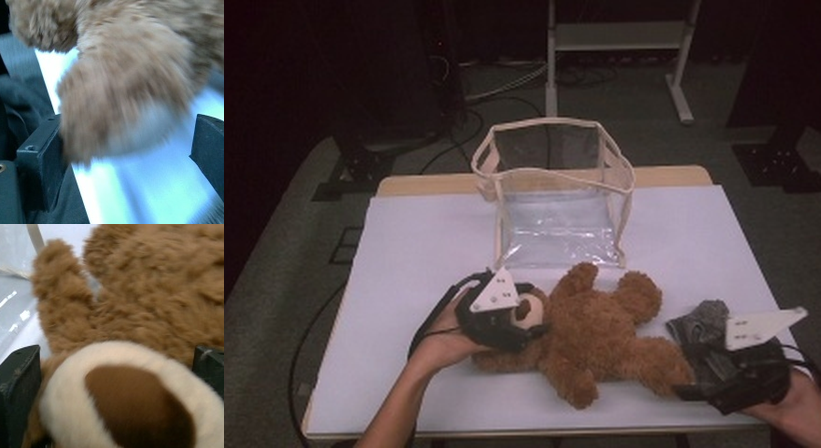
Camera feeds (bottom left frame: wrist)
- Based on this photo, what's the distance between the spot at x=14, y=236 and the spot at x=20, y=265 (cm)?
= 9.7
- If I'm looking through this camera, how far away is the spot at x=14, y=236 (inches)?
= 15.8
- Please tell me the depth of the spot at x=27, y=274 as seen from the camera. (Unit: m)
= 0.321
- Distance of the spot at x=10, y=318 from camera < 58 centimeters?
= yes
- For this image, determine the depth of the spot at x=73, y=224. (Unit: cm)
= 41.0
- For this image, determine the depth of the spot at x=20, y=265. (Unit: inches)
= 13.4
